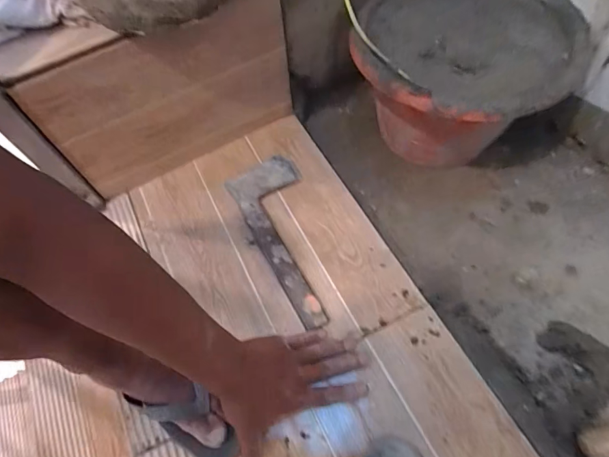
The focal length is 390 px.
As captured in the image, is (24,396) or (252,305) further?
(24,396)

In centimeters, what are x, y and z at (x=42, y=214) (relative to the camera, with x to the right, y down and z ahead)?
(-18.6, -1.0, 26.0)

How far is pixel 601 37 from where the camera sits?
0.546 m

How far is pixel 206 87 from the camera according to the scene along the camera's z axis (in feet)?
1.886

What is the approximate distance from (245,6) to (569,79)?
410 mm

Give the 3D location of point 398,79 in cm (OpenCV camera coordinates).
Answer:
(11.8, -19.0, 50.6)

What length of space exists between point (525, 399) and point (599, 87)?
44.2 cm

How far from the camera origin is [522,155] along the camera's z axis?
2.318ft

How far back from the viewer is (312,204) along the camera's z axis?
609 mm

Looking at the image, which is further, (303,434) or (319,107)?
(319,107)

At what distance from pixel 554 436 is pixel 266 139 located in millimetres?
572

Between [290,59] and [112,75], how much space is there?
291 millimetres

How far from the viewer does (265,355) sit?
422 mm

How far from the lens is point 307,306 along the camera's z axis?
51.8 centimetres

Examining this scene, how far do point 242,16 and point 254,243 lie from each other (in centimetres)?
30.9

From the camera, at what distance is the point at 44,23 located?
45.4cm

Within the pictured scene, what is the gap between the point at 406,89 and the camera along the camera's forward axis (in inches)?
19.82

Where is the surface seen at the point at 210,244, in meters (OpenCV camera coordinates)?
(-0.145, 0.025, 0.578)

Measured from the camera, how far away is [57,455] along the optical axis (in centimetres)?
66.4

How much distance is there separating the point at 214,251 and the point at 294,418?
0.839ft

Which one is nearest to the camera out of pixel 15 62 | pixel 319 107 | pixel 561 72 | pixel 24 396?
pixel 15 62

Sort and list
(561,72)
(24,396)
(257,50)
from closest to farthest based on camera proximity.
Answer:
(561,72)
(257,50)
(24,396)

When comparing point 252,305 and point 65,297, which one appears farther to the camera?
point 252,305
